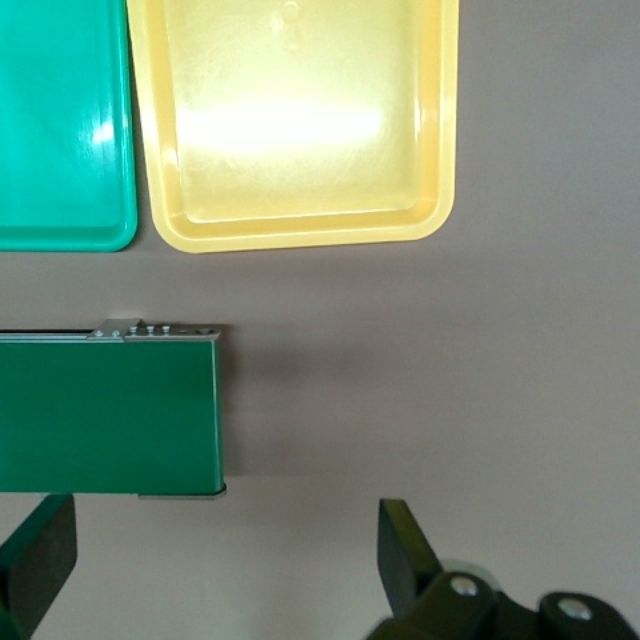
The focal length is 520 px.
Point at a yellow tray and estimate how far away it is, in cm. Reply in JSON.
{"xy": [299, 119], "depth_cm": 45.7}
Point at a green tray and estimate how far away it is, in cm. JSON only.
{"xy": [98, 412], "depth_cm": 46.1}
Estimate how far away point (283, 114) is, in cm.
45.6
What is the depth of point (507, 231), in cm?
47.8
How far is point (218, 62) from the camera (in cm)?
44.7
